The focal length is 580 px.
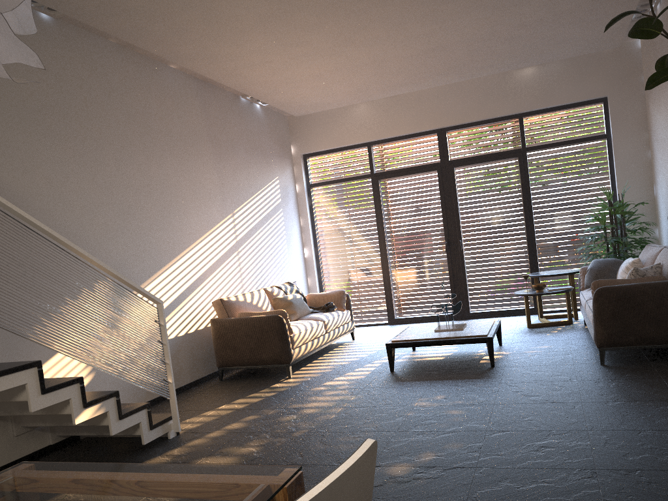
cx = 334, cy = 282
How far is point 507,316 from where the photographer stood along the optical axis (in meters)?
8.60

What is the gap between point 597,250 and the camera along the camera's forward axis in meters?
8.17

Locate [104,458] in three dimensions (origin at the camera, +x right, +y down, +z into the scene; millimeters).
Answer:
(-1652, 1264, 4149)

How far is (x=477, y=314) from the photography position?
874cm

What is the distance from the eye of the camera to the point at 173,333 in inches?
238

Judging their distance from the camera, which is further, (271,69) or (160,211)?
(271,69)

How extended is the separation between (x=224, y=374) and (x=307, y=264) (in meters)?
3.16

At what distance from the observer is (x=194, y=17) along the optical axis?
16.4ft

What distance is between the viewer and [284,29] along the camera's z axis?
216 inches

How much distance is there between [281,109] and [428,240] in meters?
2.96

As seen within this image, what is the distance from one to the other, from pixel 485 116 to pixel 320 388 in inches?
198

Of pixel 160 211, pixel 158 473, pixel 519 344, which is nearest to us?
pixel 158 473

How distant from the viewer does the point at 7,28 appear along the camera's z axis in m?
1.05

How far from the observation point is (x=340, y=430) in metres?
4.11

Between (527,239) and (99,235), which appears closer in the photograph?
(99,235)

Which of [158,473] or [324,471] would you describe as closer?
[158,473]

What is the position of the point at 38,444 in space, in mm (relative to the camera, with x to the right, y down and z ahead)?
(-2232, 1227, 4367)

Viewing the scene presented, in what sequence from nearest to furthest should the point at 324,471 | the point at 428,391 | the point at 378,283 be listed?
the point at 324,471
the point at 428,391
the point at 378,283

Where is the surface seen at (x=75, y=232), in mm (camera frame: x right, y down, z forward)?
(-2196, -423, 4917)

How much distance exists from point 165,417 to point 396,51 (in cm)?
465

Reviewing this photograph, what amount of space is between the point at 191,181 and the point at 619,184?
5648 mm

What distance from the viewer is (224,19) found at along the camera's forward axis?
16.7 feet

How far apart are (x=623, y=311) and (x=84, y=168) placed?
482 cm
